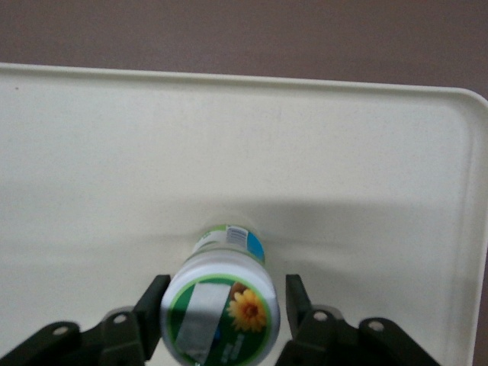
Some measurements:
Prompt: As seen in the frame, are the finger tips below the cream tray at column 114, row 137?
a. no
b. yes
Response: b. yes

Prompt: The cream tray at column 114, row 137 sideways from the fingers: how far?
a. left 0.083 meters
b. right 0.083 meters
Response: a. left 0.083 meters

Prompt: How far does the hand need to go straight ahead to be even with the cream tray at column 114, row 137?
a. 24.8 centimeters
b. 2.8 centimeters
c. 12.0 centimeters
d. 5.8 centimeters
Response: d. 5.8 centimeters

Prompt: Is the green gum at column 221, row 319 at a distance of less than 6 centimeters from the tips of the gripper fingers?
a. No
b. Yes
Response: b. Yes

